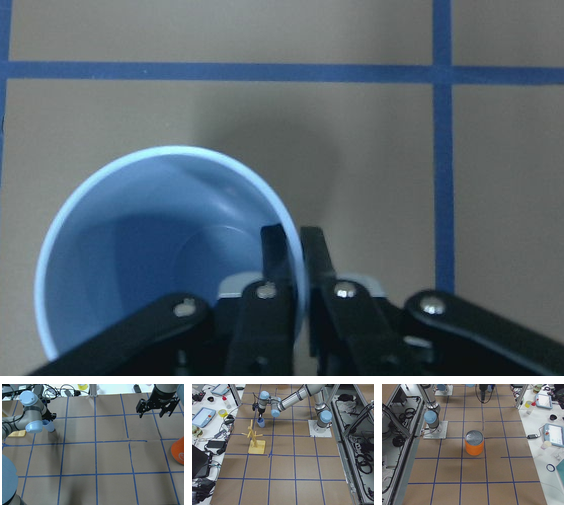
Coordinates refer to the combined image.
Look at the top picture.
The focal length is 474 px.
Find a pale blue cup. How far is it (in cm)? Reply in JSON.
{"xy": [131, 247], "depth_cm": 18.8}
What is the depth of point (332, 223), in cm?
24.7
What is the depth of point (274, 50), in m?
0.253
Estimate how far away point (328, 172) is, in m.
0.248
